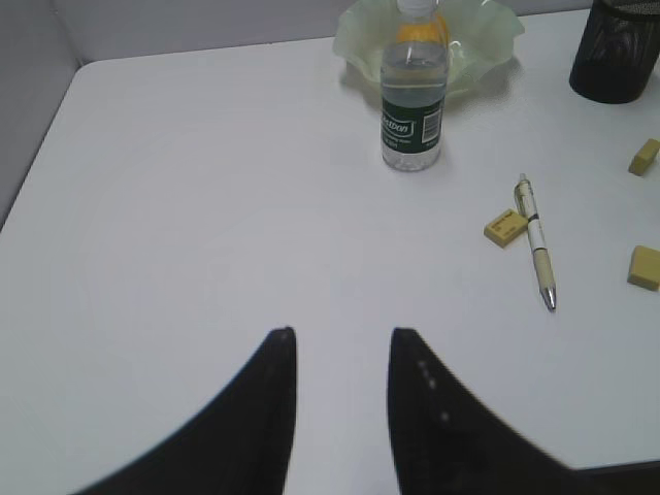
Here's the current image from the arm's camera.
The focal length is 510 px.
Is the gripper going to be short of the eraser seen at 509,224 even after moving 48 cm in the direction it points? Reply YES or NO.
NO.
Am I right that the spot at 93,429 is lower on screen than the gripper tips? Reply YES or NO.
YES.
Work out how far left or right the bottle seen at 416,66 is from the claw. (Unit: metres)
0.068 m right, roughly.
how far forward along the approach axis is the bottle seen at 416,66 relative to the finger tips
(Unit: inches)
The bottle seen at 416,66: 13.7 in.
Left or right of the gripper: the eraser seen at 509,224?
Right!
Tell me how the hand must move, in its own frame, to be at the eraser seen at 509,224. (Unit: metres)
It's 0.150 m right, 0.079 m down and 0.309 m forward in the gripper's frame.
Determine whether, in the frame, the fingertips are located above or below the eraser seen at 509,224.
The fingertips appear below the eraser seen at 509,224 in the frame.
